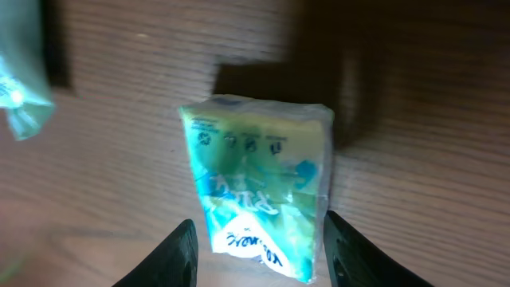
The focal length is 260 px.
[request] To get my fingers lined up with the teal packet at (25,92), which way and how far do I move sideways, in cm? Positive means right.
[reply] -9.5
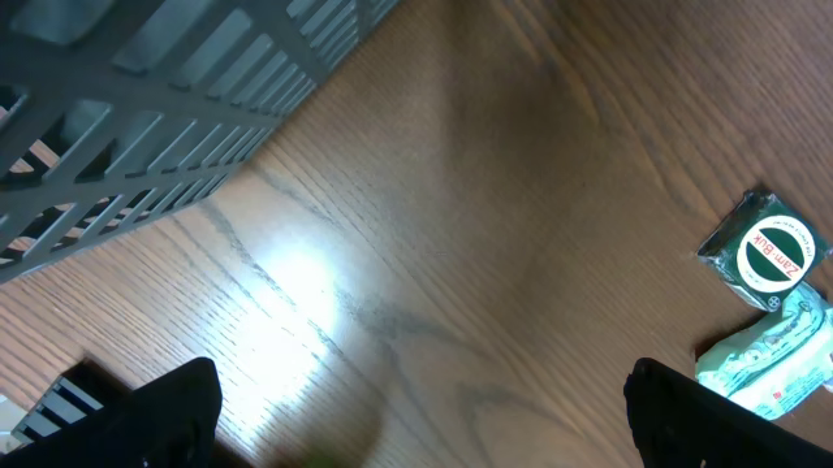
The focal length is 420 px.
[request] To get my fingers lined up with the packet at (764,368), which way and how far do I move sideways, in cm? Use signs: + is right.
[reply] +25.0
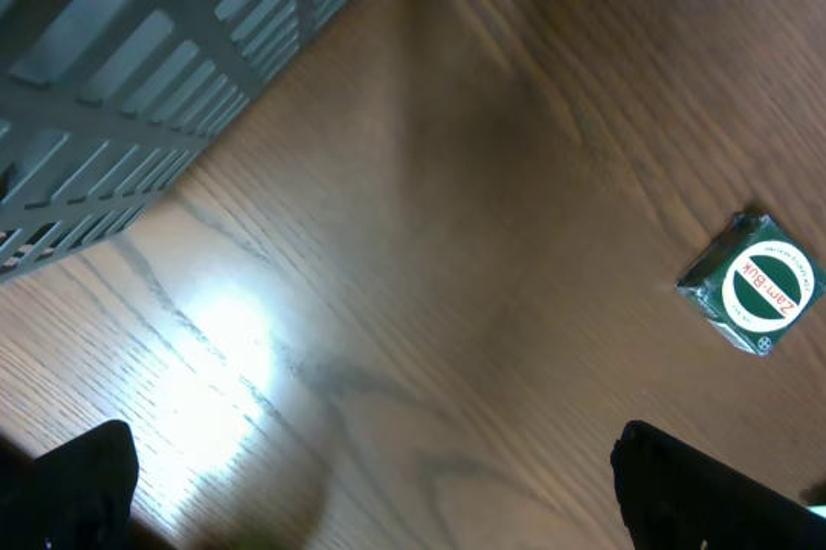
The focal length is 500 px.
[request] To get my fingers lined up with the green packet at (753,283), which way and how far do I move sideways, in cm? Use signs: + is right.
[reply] +23.5
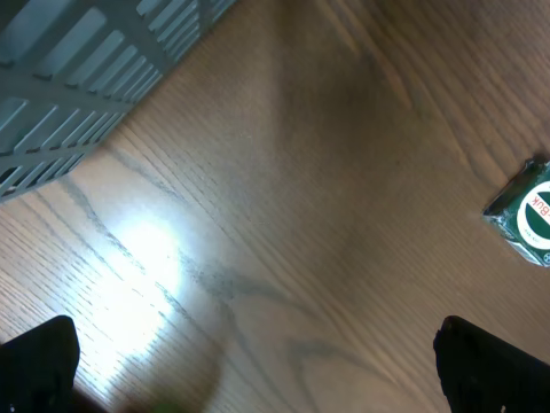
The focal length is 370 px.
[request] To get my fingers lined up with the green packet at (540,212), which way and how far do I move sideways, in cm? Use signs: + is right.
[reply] +23.4
